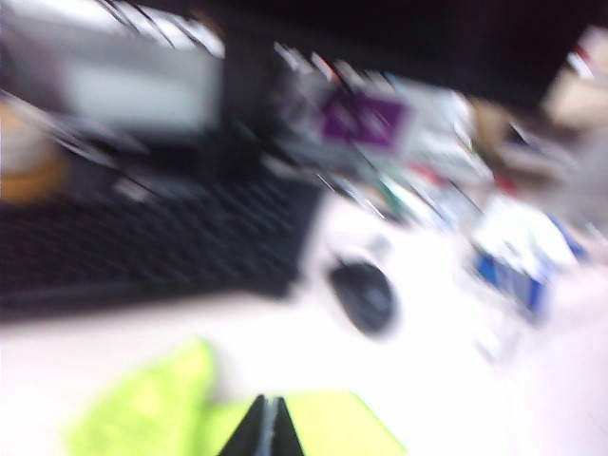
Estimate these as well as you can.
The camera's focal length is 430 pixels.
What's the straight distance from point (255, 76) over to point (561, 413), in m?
The distance is about 0.470 metres.
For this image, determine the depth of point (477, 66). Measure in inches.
Roughly 15.2 inches from the viewpoint.
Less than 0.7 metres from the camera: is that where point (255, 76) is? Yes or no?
Yes
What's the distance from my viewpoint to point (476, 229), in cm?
I'd say 57.4 centimetres.
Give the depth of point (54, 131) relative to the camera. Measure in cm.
It's roughly 57.0 centimetres from the lens.
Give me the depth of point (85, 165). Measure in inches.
About 21.7 inches.
